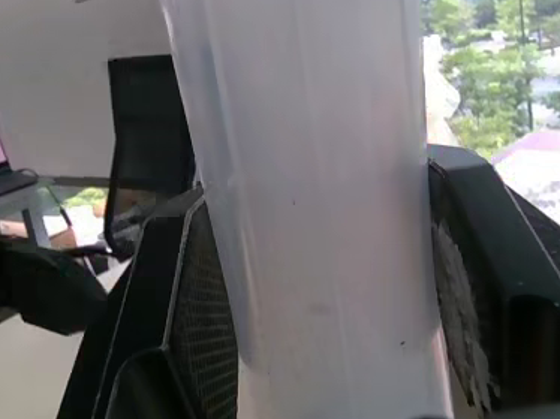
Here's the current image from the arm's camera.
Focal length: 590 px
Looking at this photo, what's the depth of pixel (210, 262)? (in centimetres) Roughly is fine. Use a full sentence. Pixel (210, 262) has a depth from the camera of 9 cm.
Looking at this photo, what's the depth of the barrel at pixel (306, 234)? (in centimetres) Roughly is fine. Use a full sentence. The barrel at pixel (306, 234) has a depth from the camera of 8 cm.
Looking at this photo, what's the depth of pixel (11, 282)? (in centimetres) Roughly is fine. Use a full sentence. Pixel (11, 282) has a depth from the camera of 19 cm.
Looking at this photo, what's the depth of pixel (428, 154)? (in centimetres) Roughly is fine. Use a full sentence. Pixel (428, 154) has a depth from the camera of 9 cm.
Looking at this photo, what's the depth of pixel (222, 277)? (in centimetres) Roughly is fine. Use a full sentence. Pixel (222, 277) has a depth from the camera of 9 cm.
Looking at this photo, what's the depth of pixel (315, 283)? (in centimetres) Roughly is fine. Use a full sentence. Pixel (315, 283) has a depth from the camera of 8 cm.
